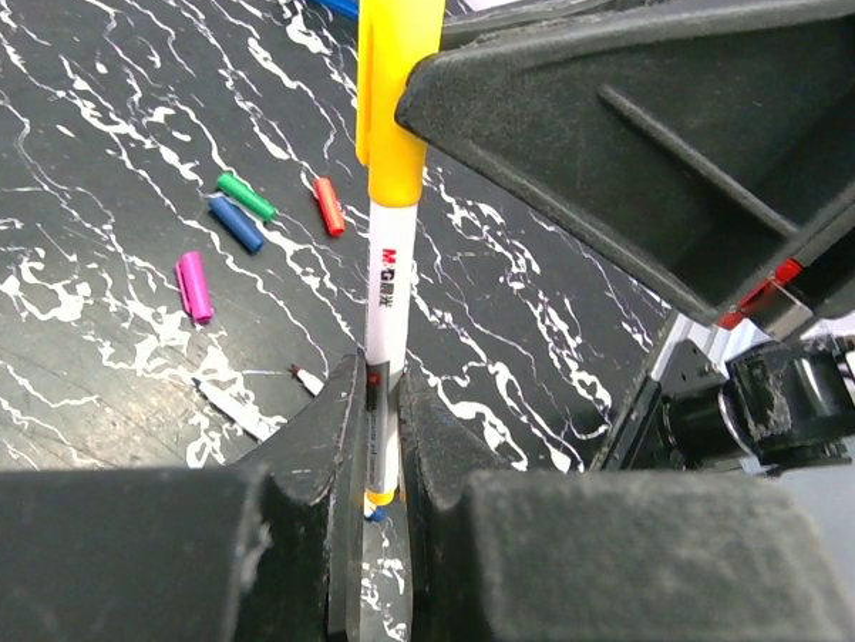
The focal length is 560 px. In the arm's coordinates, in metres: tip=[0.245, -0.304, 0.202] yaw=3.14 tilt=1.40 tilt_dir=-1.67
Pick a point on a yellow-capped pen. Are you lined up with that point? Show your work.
Yellow-capped pen: at (401, 12)
Going straight down, the gripper lands at: (383, 375)
Gap right in the image ≈ -0.036 m (as if seen from straight overhead; perspective puts the point's pixel right of the landing spot)
Gap up in the image ≈ 0.031 m
Image right, in the arm's axes = (cos(yaw), sin(yaw)) = (cos(3.14), sin(3.14)) = (-1.000, 0.002)
Image up, in the arm's axes = (-sin(yaw), cos(yaw)) = (-0.002, -1.000)
Move = gap right · image right + gap up · image up = -0.036 · (-1.000, 0.002) + 0.031 · (-0.002, -1.000) = (0.036, -0.031) m
Target = tip + move = (0.245, -0.304) + (0.036, -0.031) = (0.281, -0.335) m
Distance to move = √(0.036² + (-0.031)²) = 0.048 m
Lined up (within 0.02 m)? 0.048 ≥ 0.02, so no
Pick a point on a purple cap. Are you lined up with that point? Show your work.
Purple cap: at (189, 271)
Going straight down, the gripper lands at: (383, 375)
Gap right in the image ≈ -0.038 m
Gap up in the image ≈ 0.120 m
Image right, in the arm's axes = (cos(yaw), sin(yaw)) = (cos(3.14), sin(3.14)) = (-1.000, 0.002)
Image up, in the arm's axes = (-sin(yaw), cos(yaw)) = (-0.002, -1.000)
Move = gap right · image right + gap up · image up = -0.038 · (-1.000, 0.002) + 0.120 · (-0.002, -1.000) = (0.038, -0.120) m
Target = tip + move = (0.245, -0.304) + (0.038, -0.120) = (0.283, -0.424) m
Distance to move = √(0.038² + (-0.120)²) = 0.126 m
Lined up (within 0.02 m)? 0.126 ≥ 0.02, so no
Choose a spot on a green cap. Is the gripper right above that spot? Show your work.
Green cap: at (226, 182)
Going straight down, the gripper lands at: (383, 375)
Gap right in the image ≈ -0.027 m
Gap up in the image ≈ 0.191 m
Image right, in the arm's axes = (cos(yaw), sin(yaw)) = (cos(3.14), sin(3.14)) = (-1.000, 0.002)
Image up, in the arm's axes = (-sin(yaw), cos(yaw)) = (-0.002, -1.000)
Move = gap right · image right + gap up · image up = -0.027 · (-1.000, 0.002) + 0.191 · (-0.002, -1.000) = (0.027, -0.191) m
Target = tip + move = (0.245, -0.304) + (0.027, -0.191) = (0.272, -0.495) m
Distance to move = √(0.027² + (-0.191)²) = 0.193 m
Lined up (within 0.02 m)? 0.193 ≥ 0.02, so no
